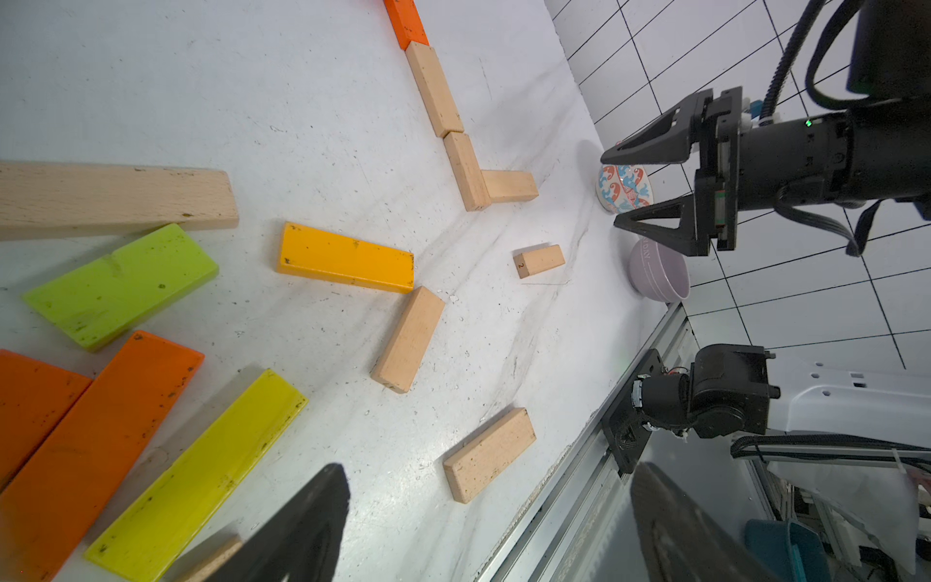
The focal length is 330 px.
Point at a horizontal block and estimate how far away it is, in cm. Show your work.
Location: (92, 186)
Opposite edges: (119, 166), (119, 234)
Apparent size = 234 − 166 = 68 px
Real size ≈ 3.2 cm
Distance = focal length × real size / apparent size = 330 × 3.2 / 68 = 15.5 cm
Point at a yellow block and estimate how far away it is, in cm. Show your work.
Location: (147, 538)
Opposite edges: (177, 459), (221, 503)
Apparent size = √((221 − 177)² + (503 − 459)²) = 62 px
Real size ≈ 2.8 cm
Distance = focal length × real size / apparent size = 330 × 2.8 / 62 = 14.9 cm
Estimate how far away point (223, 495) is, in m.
0.16
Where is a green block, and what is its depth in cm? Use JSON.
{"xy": [98, 299], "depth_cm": 14.7}
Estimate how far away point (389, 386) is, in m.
0.23
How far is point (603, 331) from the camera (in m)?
0.45
